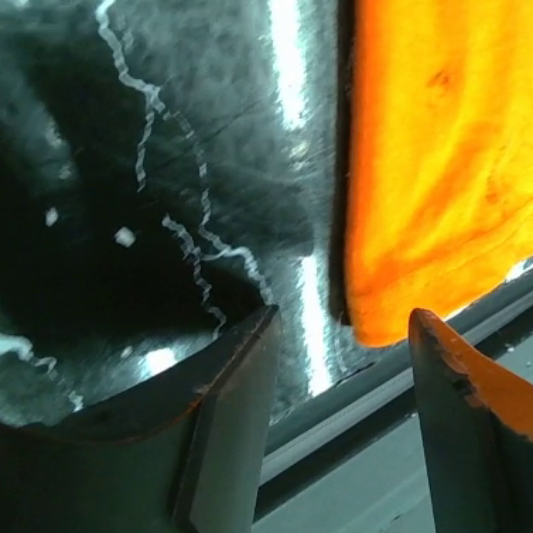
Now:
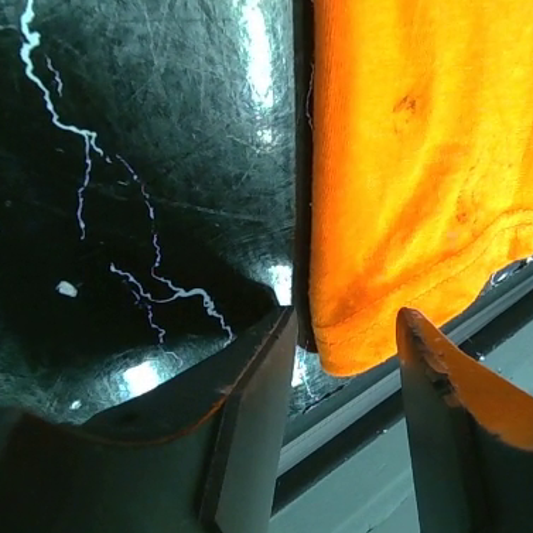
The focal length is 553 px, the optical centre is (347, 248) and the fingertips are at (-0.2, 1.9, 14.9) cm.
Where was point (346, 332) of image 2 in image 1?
[379, 302]
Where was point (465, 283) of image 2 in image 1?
[495, 262]
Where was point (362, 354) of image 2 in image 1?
[395, 324]
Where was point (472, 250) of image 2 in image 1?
[502, 231]
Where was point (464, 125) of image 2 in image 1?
[495, 104]
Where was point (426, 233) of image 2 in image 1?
[457, 211]
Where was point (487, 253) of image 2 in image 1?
[516, 236]
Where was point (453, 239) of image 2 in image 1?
[483, 218]
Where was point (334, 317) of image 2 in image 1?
[368, 286]
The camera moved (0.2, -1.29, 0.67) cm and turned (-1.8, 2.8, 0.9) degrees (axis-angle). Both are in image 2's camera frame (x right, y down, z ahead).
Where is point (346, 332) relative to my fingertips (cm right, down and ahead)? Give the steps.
Same point in image 1: (379, 302)
Lens distortion: small
Without the rotation = (379, 302) rotated by (1.8, -2.8, -0.9) degrees = (353, 284)
Disparity in y = 284 − 332 = -48 px
Pixels from centre = 284 − 248 = 36 px
Depth = (focal length × move down − pixels from centre × move ahead) / disparity = (553 × (-1.29) − 36 × 0.67) / (-48) = (-713.37 − 24.12) / (-48) = -737.49 / (-48) = 15.4 cm
Right of the camera = (x − centre x) × depth / focal length = (346 − 347) × 15.4 / 553 = 0.0 cm
Down from the camera = (y − centre y) × depth / focal length = (332 − 248) × 15.4 / 553 = 2.3 cm
Offset = (right, down, depth) − fingertips = (0.0, 2.3, 15.4) − (-0.2, 1.9, 14.9) = (0.2, 0.4, 0.5) cm
If I closed now, would that point be between the fingertips? yes
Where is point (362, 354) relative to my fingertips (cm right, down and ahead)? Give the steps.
Same point in image 1: (395, 324)
Lens distortion: small
Without the rotation = (395, 324) rotated by (1.8, -2.8, -0.9) degrees = (369, 306)
Disparity in y = 306 − 354 = -48 px
Pixels from centre = 306 − 248 = 58 px
Depth = (focal length × move down − pixels from centre × move ahead) / disparity = (553 × (-1.29) − 58 × 0.67) / (-48) = (-713.37 − 38.86) / (-48) = -752.23 / (-48) = 15.7 cm
Right of the camera = (x − centre x) × depth / focal length = (362 − 347) × 15.7 / 553 = 0.4 cm
Down from the camera = (y − centre y) × depth / focal length = (354 − 248) × 15.7 / 553 = 3.0 cm
Offset = (right, down, depth) − fingertips = (0.4, 3.0, 15.7) − (-0.2, 1.9, 14.9) = (0.6, 1.1, 0.8) cm
If I closed now, would that point be between the fingertips? maybe
